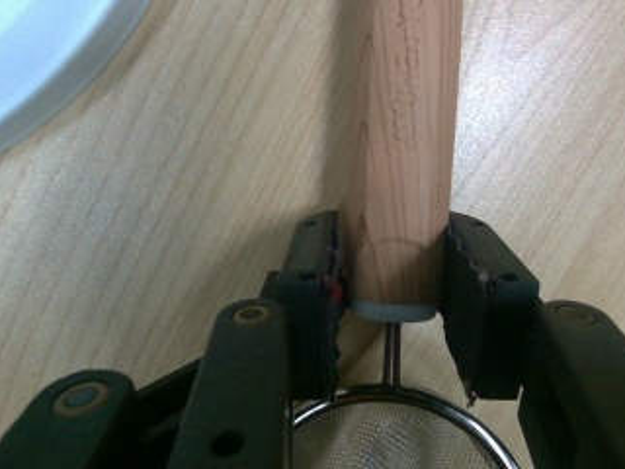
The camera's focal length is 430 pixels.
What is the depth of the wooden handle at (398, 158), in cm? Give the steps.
True size: about 1.9 cm
Endpoints: (354, 155), (451, 163)
Apparent size = sqrt((451 - 354)^2 + (163 - 155)^2) = 97 px
Distance from the camera = focal length * true size / apparent size = 430 * 1.9 / 97 = 8.4 cm
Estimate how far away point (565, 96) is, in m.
0.113
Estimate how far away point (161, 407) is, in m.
0.065
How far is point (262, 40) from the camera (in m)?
0.102
